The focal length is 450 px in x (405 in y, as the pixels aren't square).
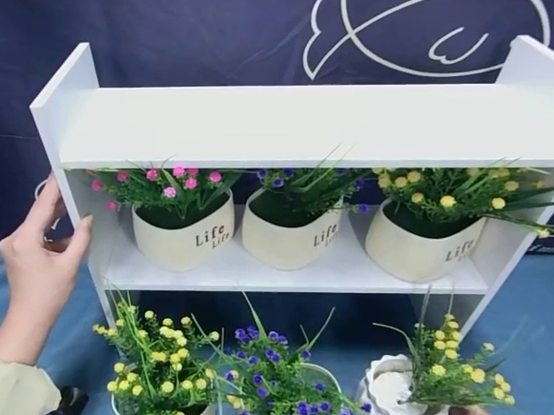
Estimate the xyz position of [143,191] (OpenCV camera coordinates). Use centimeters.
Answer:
(-12.0, -1.6, 39.3)

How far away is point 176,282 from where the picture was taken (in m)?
0.449

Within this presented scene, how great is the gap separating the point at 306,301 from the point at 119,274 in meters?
0.275

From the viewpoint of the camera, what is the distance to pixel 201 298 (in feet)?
2.088

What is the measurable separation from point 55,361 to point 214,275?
0.287 metres

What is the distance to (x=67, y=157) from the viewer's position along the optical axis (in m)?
0.338

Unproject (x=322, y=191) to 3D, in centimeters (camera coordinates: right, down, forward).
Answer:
(4.1, -1.6, 43.3)

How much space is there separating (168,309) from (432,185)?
394 mm

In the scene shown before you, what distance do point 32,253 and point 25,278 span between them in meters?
0.023

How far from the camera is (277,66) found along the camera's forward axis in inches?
19.75

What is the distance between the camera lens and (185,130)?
1.277ft

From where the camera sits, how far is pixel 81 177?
37.1 centimetres

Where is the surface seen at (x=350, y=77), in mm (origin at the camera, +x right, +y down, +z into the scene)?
(78, -159, 521)

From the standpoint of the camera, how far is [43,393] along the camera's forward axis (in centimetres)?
32.9

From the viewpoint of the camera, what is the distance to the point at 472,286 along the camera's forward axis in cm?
48.7

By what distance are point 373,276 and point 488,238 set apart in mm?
122

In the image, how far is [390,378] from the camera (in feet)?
1.746

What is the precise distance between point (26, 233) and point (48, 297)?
2.47 inches
